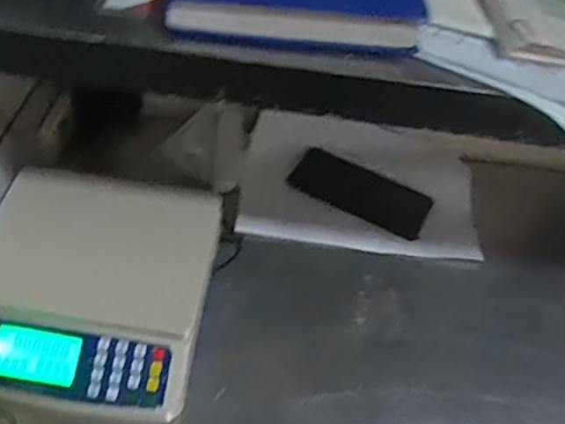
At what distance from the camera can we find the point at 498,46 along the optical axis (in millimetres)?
458

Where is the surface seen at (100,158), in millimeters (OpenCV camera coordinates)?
(-223, -65, 768)

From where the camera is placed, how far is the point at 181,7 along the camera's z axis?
0.423m

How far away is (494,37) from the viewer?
0.467m

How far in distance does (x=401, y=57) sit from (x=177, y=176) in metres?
0.398

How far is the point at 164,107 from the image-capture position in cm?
73.5

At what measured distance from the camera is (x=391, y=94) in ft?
1.404

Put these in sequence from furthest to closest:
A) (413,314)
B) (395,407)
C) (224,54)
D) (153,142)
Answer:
(153,142)
(413,314)
(395,407)
(224,54)

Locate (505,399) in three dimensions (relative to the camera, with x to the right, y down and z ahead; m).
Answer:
(0.209, 0.177, 0.628)

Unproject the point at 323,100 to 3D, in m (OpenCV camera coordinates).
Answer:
(0.028, -0.076, 0.435)

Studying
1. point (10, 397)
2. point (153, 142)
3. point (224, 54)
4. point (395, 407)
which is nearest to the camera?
point (224, 54)

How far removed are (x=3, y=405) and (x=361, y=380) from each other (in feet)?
1.052

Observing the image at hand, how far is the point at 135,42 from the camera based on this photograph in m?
0.416

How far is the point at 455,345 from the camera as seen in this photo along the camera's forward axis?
0.667m

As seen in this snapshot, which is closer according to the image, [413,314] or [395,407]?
[395,407]

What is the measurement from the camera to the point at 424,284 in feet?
2.309

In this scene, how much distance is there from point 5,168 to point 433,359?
0.476 metres

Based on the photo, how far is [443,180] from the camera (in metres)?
0.814

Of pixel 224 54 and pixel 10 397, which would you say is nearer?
pixel 224 54

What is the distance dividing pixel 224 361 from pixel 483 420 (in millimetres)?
243

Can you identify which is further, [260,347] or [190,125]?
[190,125]

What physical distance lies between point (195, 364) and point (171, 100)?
0.308 m

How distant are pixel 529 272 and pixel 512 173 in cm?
17.8
